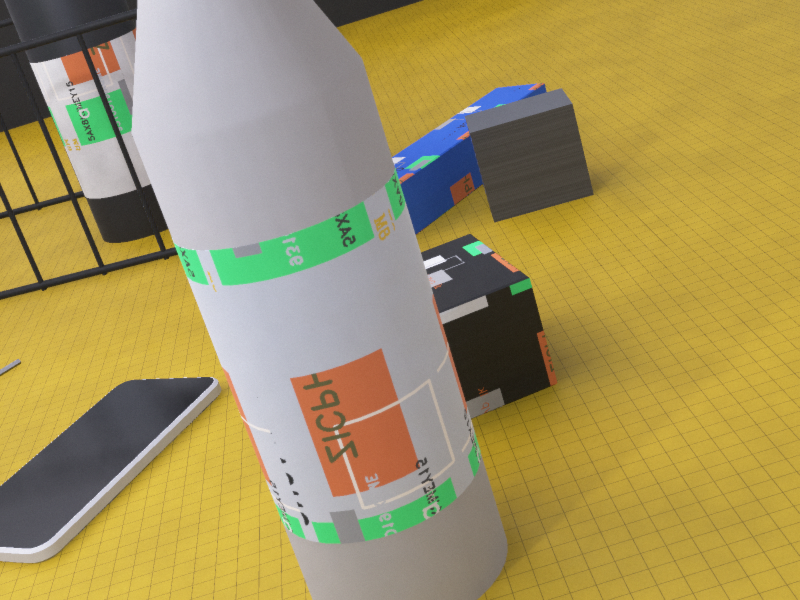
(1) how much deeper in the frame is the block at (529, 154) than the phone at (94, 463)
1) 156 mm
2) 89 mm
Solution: 1
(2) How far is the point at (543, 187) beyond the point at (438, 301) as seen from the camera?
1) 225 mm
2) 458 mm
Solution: 1
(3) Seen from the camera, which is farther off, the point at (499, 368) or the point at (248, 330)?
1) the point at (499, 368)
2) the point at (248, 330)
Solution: 1
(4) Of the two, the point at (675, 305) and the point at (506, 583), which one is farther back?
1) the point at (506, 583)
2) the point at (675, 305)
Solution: 2
